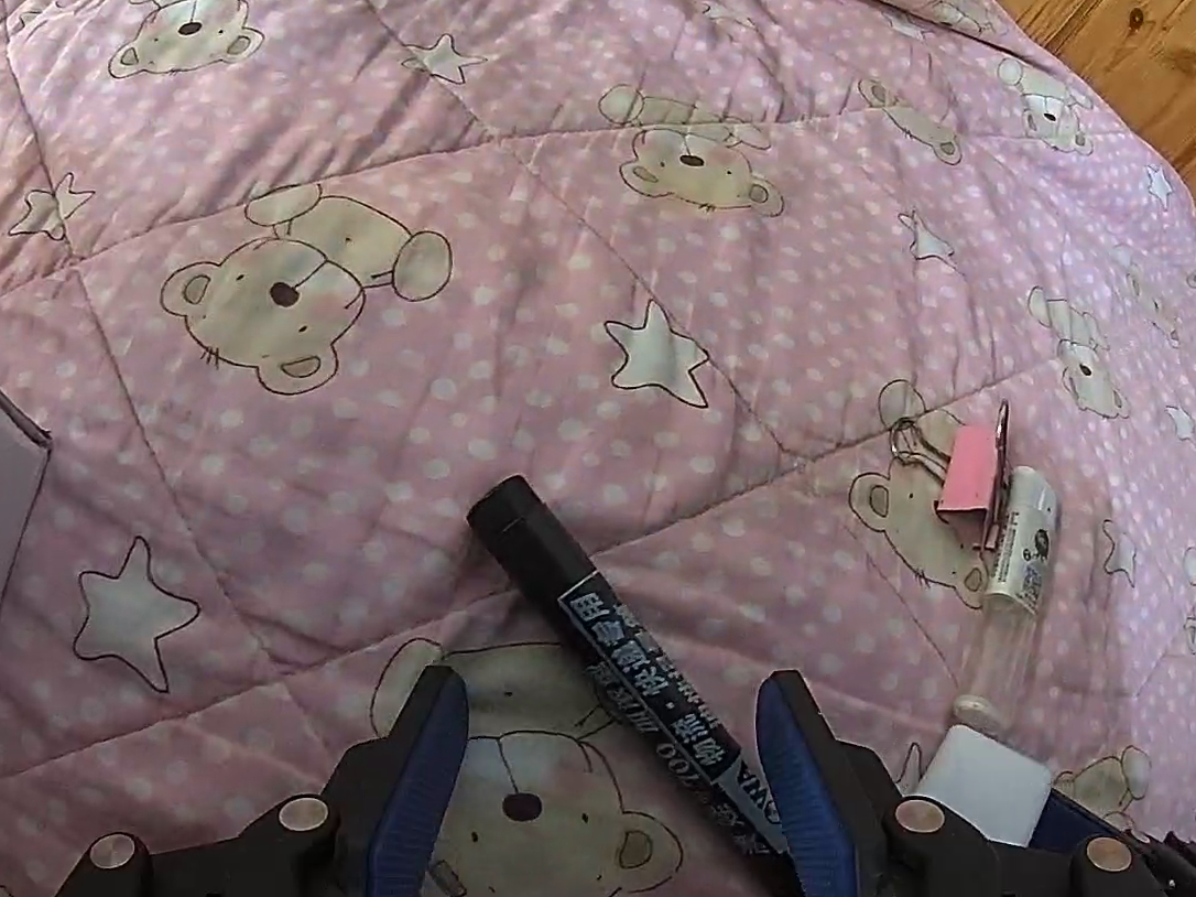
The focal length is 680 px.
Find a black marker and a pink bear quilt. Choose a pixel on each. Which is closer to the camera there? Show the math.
Black marker: pixel (643, 688), depth ≈ 12.2 cm
Pink bear quilt: pixel (344, 171), depth ≈ 15.5 cm
Depths: 12.2 < 15.5
Answer: black marker
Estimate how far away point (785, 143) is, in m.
0.21
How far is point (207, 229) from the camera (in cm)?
13.8
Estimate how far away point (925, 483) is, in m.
0.17
